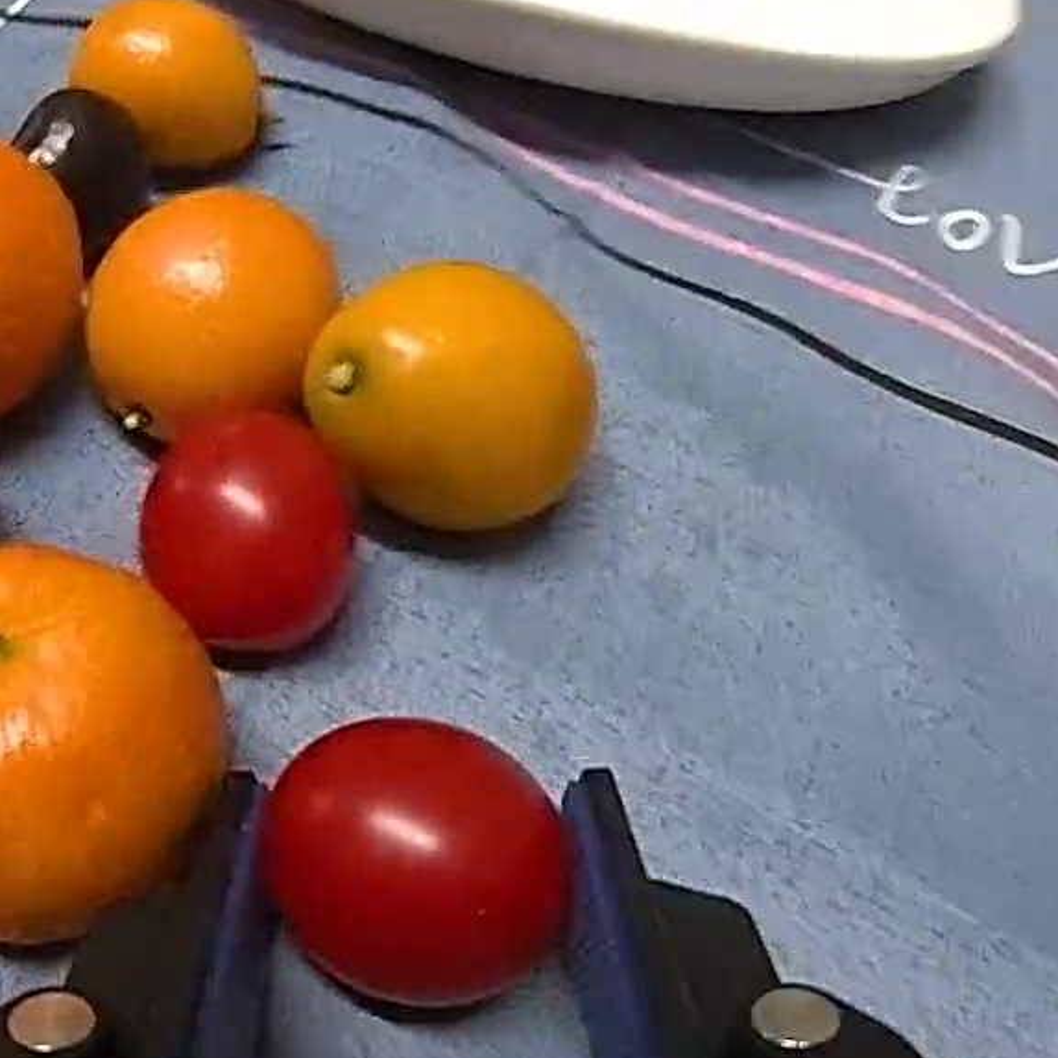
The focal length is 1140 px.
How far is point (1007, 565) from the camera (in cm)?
16.9
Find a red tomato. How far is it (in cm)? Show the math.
Position in the image: (420, 863)
Endpoints: (259, 865), (567, 865)
Size in the image = 567 − 259 = 308 px
Real size ≈ 3.0 cm
Depth = focal length × real size ÷ size in the image = 1140 × 3.0 ÷ 308 = 11.1 cm
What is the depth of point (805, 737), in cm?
14.8
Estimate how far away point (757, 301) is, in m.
0.202
